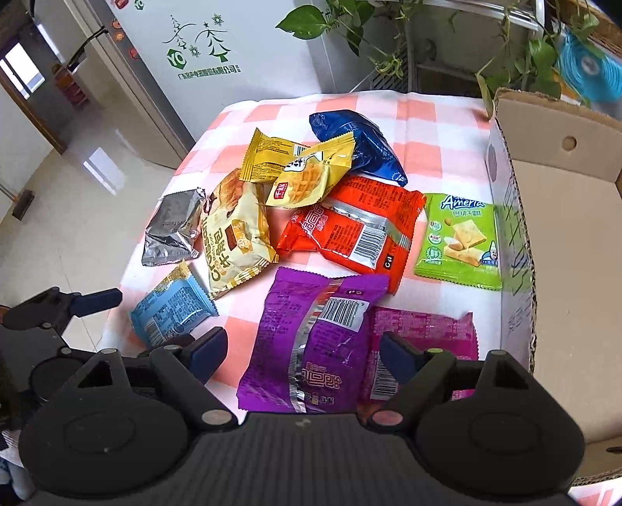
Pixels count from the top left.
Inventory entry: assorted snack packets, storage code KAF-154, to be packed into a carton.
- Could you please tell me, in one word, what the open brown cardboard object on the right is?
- Box
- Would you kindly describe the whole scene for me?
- Several colourful snack packets are spread out on a pink and white checked cloth, with an open cardboard box to the right. Green leafy plants and a white surface with green drawings are at the top, and a shiny tiled floor is visible on the left. Black gripper parts can be seen along the bottom of the view.
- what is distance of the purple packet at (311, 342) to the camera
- ~16.9 centimeters
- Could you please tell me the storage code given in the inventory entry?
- The storage code is KAF-154.
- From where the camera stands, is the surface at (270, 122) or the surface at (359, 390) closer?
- The surface at (359, 390)
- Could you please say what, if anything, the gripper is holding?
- The gripper does not appear to be holding anything.
